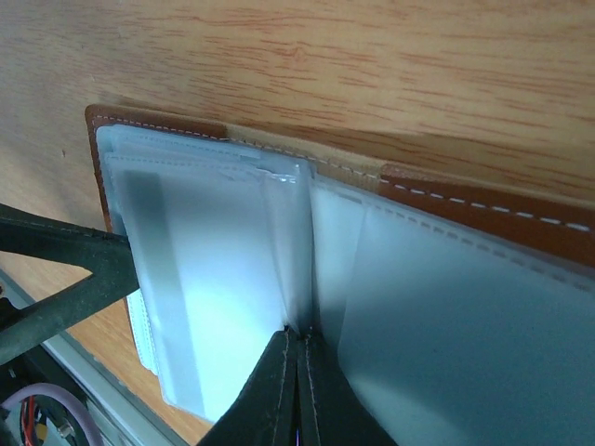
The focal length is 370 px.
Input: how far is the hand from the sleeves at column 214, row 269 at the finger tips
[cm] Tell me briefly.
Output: 3 cm, roughly.
